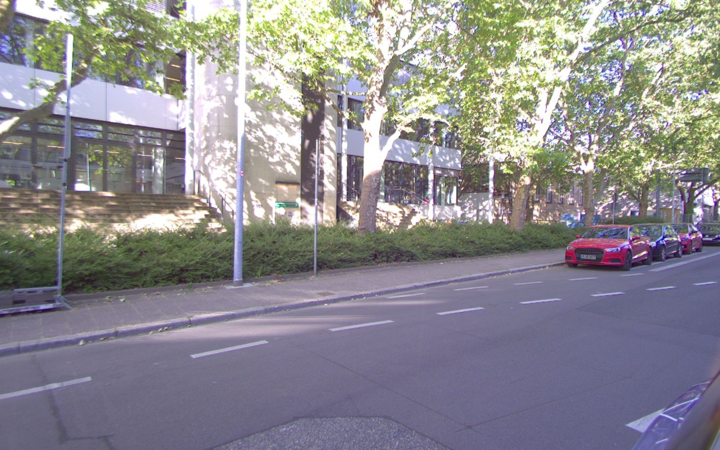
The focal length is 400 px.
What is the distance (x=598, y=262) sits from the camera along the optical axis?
1263cm

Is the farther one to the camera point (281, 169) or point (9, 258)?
point (281, 169)

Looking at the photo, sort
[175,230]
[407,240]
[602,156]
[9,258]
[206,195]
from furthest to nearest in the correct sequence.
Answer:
[602,156] > [206,195] > [407,240] > [175,230] > [9,258]

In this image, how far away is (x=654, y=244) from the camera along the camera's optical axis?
575 inches

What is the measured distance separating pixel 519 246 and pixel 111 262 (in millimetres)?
14351

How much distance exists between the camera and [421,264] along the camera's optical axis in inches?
475

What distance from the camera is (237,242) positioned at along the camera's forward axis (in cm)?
821

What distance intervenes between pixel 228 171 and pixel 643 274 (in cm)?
1491

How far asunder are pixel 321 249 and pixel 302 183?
9.12 m

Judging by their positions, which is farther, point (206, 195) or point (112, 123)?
point (112, 123)

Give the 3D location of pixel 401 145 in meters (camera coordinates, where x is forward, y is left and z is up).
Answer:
(30.02, -3.10, 5.83)

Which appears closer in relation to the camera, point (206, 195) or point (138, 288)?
point (138, 288)

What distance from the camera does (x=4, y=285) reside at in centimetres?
612

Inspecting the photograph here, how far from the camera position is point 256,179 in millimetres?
17315

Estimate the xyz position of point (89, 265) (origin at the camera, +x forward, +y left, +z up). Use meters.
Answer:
(6.72, 4.63, -0.67)

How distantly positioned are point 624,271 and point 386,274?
738 centimetres

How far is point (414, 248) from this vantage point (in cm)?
1220

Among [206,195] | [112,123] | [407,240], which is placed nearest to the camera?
[407,240]

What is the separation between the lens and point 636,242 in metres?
13.0

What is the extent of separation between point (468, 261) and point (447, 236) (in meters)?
1.37

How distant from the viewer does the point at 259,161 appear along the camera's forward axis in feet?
57.0

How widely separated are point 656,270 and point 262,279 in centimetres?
1156

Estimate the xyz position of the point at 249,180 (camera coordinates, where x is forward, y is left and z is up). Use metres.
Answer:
(17.06, 4.80, 1.86)
